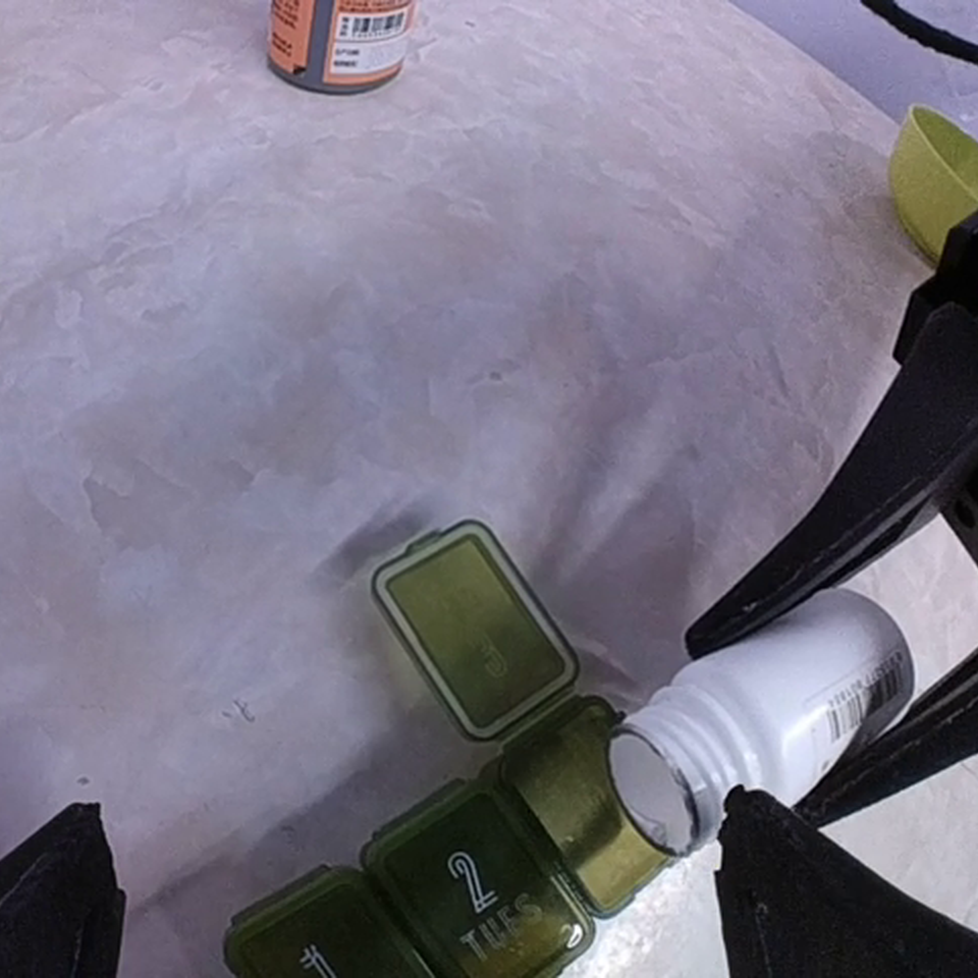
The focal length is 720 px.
**Question:** If your gaze crosses the photo side to side and lands on the pill bottle at (331, 45) earlier than the white bottle at (765, 714), which edge is it heading toward, right or left?
**Answer:** Right

**Question:** If the pill bottle at (331, 45) drifted to the left in the image, would it gain clearance from the white bottle at (765, 714)?
**Answer:** Yes

